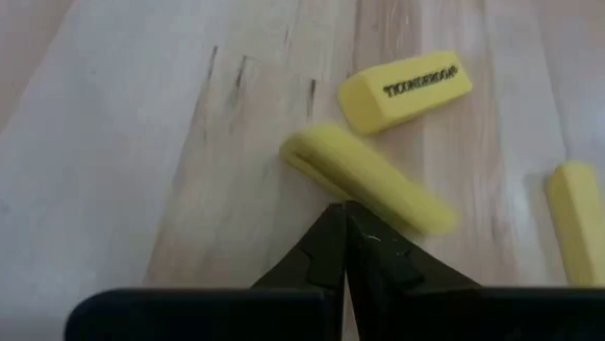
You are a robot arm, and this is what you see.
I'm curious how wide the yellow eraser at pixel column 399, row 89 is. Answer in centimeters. 2.3 cm wide.
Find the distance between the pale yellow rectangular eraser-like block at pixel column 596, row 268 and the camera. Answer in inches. Estimated at 5.4 in.
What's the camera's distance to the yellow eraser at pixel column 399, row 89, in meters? That's 0.129 m.
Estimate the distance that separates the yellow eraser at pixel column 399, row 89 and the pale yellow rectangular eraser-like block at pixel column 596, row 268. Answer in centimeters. Estimated: 11.0 cm.
